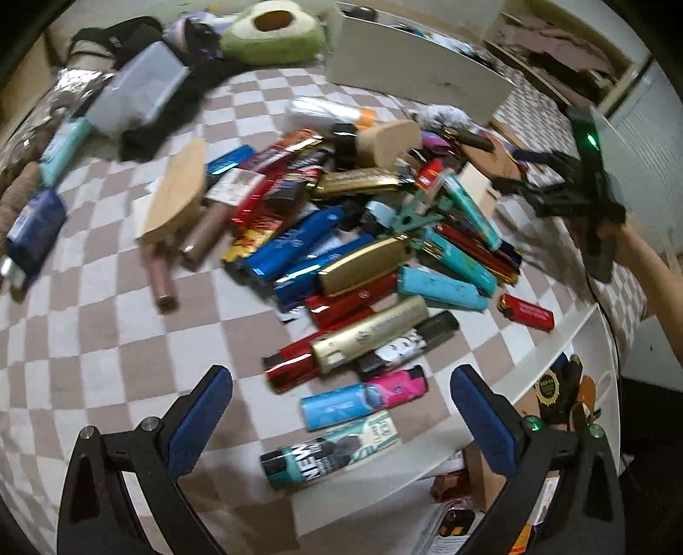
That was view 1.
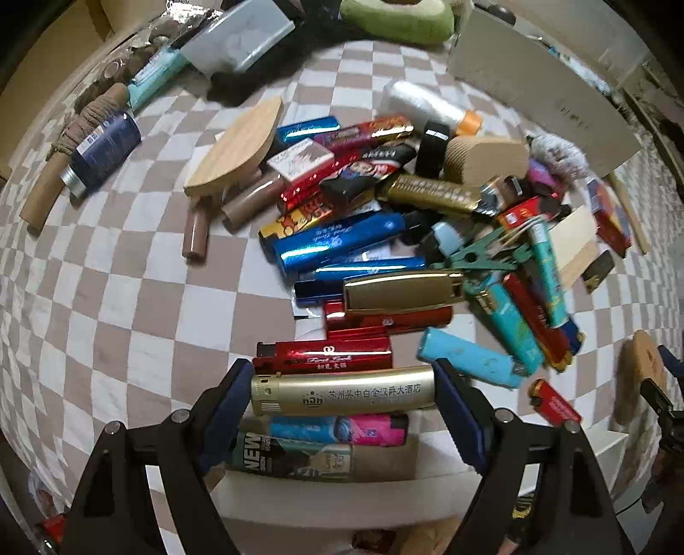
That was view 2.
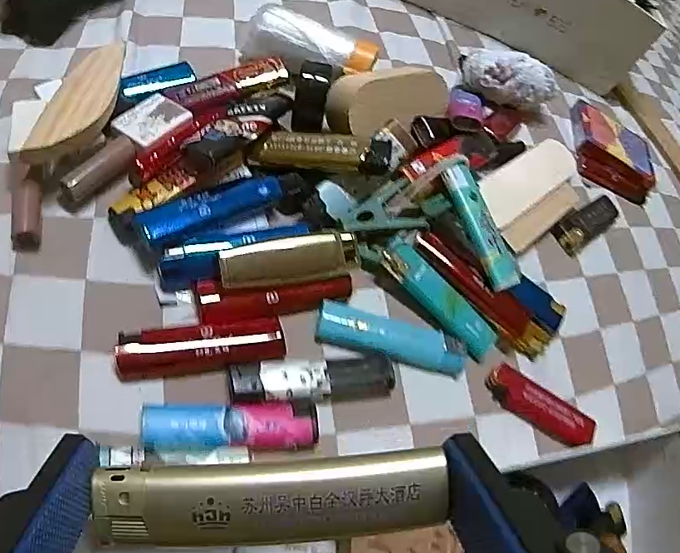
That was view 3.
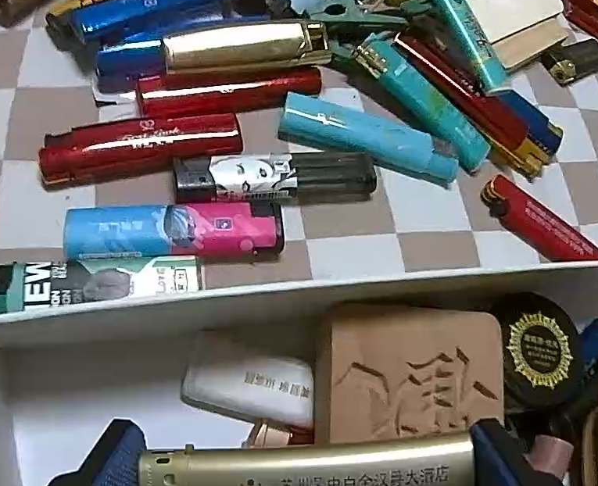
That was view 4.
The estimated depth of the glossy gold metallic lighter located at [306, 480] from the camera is 9.9 cm.
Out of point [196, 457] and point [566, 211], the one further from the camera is point [566, 211].
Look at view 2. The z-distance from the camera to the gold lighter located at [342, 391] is 10.5 cm.
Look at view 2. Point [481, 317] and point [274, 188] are 16.3 cm apart.
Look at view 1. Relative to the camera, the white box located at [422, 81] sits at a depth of 28.5 cm.
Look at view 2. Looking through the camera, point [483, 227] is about 15.1 cm away.
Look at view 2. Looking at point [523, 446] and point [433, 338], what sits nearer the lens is point [523, 446].
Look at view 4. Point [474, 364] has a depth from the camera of 14.6 cm.
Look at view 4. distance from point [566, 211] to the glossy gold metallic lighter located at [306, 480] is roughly 20.7 cm
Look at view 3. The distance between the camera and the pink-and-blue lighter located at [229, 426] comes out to 20.9 cm.
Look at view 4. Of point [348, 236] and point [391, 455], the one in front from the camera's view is point [391, 455].
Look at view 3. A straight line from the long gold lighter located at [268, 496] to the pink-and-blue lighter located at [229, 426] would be 11.3 cm long.
